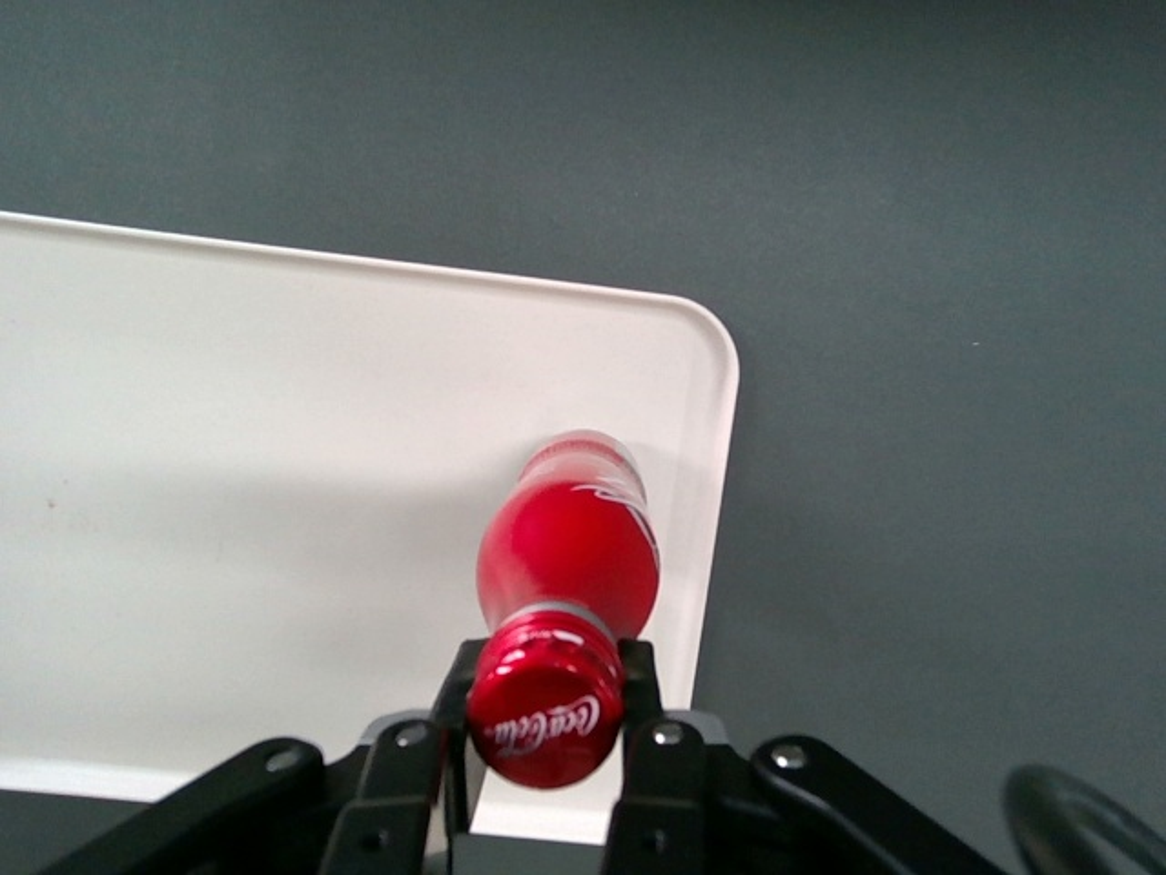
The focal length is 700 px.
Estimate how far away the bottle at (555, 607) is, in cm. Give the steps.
True size ≈ 4.3 cm
Edge pixels: (480, 602), (647, 615)
Size in pixels = √((647 − 480)² + (615 − 602)²) = 168 px
Distance from the camera = focal length × true size / size in pixels = 700 × 4.3 / 168 = 17.9 cm
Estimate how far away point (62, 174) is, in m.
0.299
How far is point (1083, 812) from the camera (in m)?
0.356
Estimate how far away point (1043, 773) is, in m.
0.357
